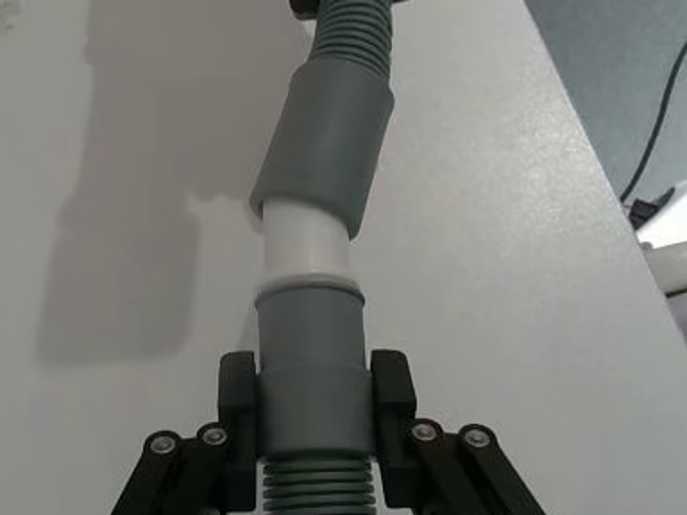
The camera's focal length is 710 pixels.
Please estimate how far the wide cuff at pixel (326, 138) lies from the point at (117, 394). [m] Roughly is fine. 0.09
what is distance of the point at (8, 217) to the camera
[m] Roughly is fine. 0.21
For the log: distance between the point at (8, 217) and the point at (578, 399)? [m] Roughly is fine. 0.18
I'd like the distance from the camera to the wide cuff at pixel (326, 138). [m] Roughly is fine. 0.16
